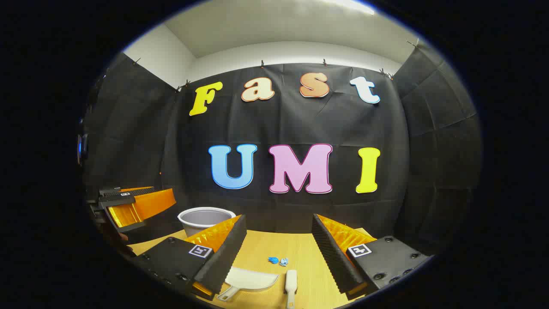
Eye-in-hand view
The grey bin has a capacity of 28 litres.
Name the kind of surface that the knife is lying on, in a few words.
A light wooden tabletop

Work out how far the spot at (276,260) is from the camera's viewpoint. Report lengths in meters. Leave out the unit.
0.380

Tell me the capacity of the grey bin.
The grey bin has a capacity of 28 litres.

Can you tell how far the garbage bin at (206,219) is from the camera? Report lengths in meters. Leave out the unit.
0.547

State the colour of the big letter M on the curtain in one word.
Pink

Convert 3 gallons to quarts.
12 quarts

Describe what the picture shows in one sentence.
A fisheye view shows gripper jaws over a wooden table with a knife, a grey bin and small blue items, in front of a dark curtain with colourful letters spelling "Fast UMI".

